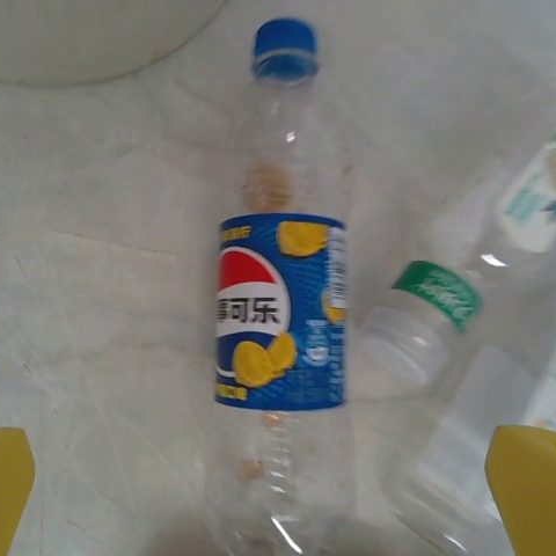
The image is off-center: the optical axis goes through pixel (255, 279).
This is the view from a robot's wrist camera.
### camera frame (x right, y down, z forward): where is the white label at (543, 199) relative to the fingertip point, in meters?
(0.131, -0.072, 0.113)

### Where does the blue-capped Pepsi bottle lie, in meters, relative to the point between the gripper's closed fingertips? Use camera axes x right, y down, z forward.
(0.012, 0.063, 0.135)

